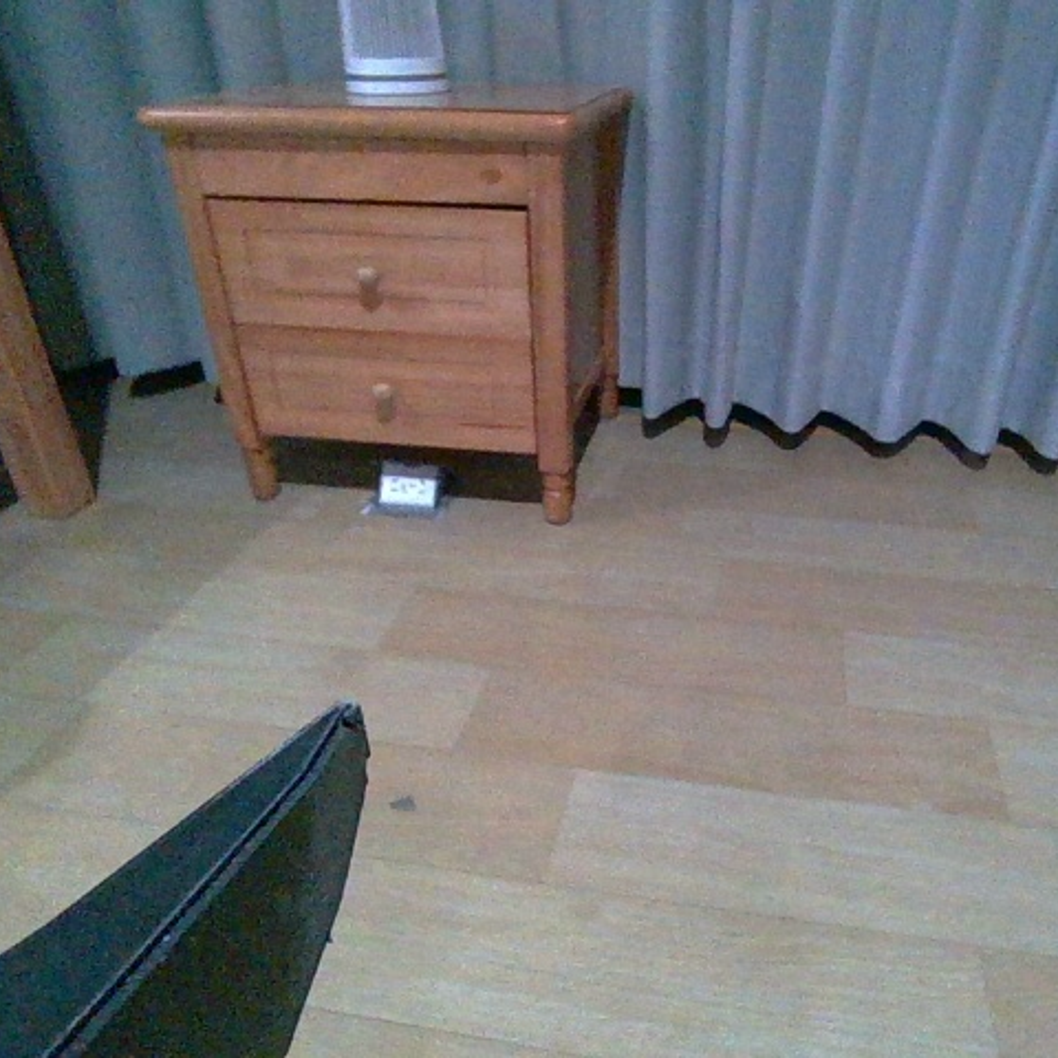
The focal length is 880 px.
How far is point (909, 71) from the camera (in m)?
1.05
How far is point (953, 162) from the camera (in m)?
1.08
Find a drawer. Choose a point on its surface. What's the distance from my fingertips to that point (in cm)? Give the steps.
Where the fingertips would meet: at (715, 736), depth ≈ 10.0 cm
Drawer: at (413, 270), depth ≈ 96.9 cm
Forward = object depth - fingertip depth = 96.9 - 10.0 = 86.9 cm
Right of the fingertips ≈ -26.6 cm
Down from the fingertips ≈ -32.1 cm
Distance = √(forward² + right² + down²) = √(86.9² + (-26.6)² + (-32.1)²) = 96.4 cm
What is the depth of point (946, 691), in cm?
92.3
